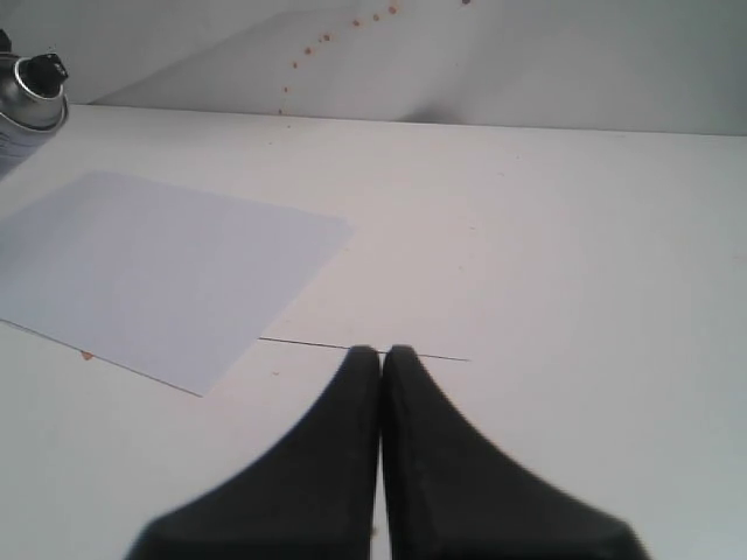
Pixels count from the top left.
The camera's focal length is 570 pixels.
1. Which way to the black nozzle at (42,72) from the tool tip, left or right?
left
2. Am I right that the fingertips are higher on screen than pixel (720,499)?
yes
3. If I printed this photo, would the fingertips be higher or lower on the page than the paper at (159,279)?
lower
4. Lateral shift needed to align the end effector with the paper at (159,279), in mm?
left: 161
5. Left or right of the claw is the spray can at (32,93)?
left
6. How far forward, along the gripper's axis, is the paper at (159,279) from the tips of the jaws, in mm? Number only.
310
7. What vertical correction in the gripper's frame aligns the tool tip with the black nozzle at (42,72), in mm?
up: 52
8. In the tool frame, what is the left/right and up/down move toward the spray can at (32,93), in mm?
left: 226 and up: 40
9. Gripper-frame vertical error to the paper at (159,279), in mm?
down: 98
